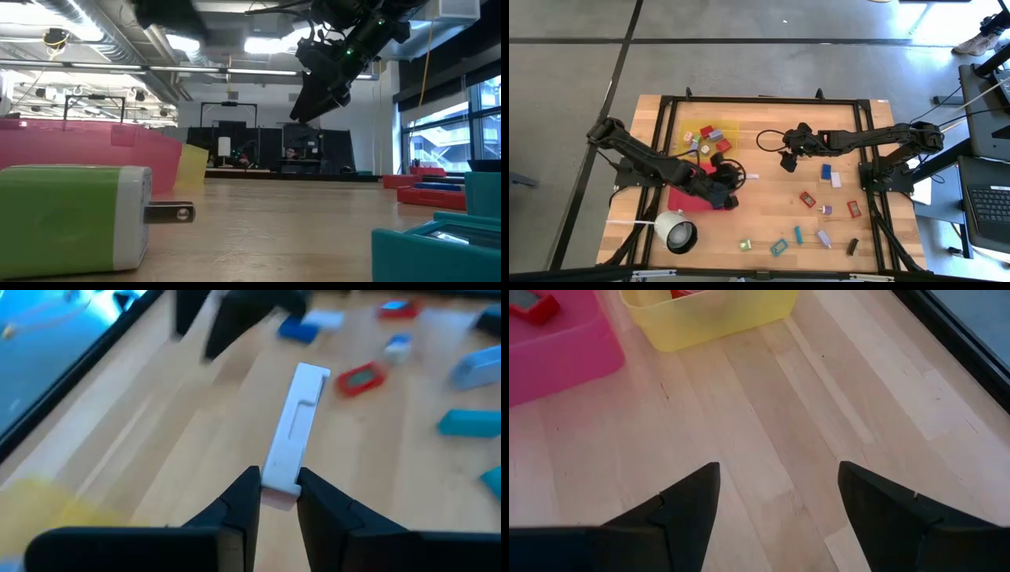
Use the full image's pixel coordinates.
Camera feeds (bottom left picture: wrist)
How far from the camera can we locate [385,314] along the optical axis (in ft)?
1.474

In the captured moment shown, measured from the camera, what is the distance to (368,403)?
0.356 metres

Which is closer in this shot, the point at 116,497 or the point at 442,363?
the point at 116,497

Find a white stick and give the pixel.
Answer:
[296, 431]

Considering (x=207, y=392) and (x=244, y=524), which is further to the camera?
(x=207, y=392)

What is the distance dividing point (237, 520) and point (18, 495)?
0.423 m

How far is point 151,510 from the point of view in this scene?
0.309 meters

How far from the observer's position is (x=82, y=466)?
1.161ft

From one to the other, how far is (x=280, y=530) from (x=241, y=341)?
0.328 metres

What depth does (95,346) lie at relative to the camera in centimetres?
47.0

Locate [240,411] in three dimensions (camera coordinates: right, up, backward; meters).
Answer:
(-0.019, 0.033, -0.374)

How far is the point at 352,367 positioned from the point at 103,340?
0.456 m

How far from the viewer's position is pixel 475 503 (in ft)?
0.893

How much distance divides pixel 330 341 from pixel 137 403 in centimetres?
33.5

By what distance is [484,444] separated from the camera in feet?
1.006

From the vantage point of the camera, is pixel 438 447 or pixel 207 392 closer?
pixel 438 447

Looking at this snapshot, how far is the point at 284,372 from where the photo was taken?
1.327ft

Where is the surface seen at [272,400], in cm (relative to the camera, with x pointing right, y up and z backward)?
(2.9, 4.9, -37.7)
